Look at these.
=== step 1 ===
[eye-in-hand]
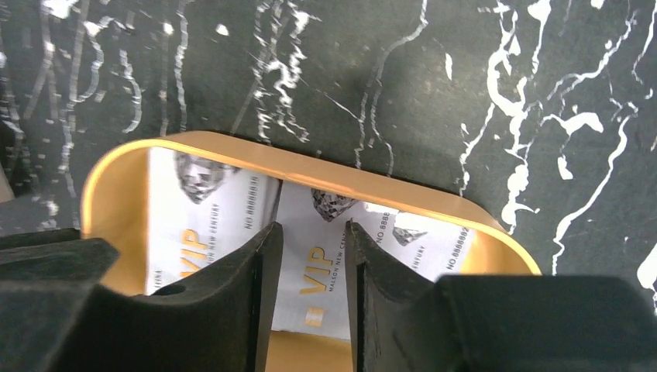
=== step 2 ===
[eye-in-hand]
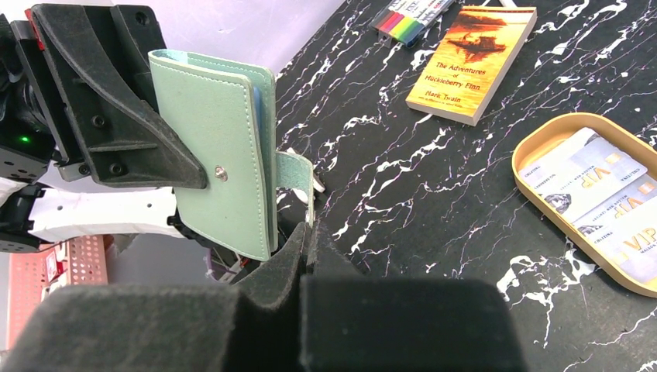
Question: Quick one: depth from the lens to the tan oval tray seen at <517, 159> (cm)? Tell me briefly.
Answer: It's about 37 centimetres away.

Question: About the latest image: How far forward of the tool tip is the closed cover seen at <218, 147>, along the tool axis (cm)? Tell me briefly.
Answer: Approx. 4 centimetres.

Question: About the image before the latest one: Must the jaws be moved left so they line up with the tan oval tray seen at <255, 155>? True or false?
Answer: True

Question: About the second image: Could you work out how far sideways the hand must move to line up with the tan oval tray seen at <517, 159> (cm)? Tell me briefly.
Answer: Probably 22 centimetres to the right.

